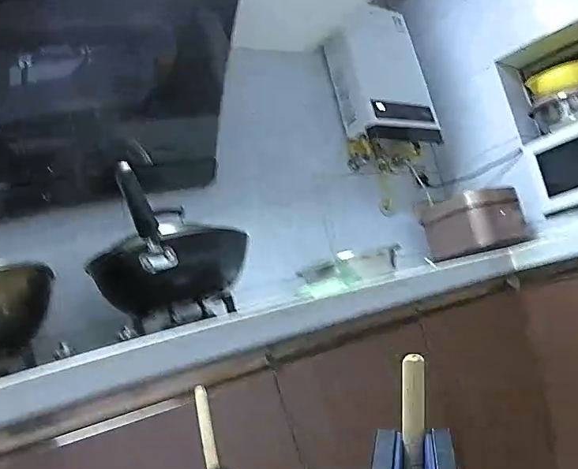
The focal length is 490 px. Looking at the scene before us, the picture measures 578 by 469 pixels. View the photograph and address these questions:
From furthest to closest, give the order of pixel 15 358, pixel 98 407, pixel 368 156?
pixel 368 156
pixel 15 358
pixel 98 407

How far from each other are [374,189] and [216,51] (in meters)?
0.737

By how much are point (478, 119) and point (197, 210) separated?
1.006 m

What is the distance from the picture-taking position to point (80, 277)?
1076mm

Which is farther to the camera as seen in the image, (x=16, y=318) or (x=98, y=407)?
(x=16, y=318)

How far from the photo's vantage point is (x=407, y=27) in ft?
6.011

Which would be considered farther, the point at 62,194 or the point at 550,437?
the point at 62,194

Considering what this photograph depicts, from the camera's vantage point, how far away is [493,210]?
1331 millimetres

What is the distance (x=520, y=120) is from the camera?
1.485m

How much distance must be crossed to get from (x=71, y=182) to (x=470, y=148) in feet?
4.230

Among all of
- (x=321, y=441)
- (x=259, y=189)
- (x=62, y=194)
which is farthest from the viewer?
(x=259, y=189)

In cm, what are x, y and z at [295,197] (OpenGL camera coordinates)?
(1.8, 10.9, -143.5)

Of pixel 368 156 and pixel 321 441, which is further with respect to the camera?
pixel 368 156

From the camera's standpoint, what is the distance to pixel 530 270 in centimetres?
91.2

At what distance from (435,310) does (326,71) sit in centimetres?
108.9

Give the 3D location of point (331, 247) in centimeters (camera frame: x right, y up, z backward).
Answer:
(12.6, -3.8, -144.7)

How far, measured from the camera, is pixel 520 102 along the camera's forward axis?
151.3 cm

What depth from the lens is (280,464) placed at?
0.588m

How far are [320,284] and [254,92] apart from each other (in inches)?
26.23

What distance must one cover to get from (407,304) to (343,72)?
1022 millimetres

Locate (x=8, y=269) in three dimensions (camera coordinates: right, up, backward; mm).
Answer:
(-434, -30, -652)

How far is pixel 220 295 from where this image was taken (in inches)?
36.04

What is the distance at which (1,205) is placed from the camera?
980 millimetres
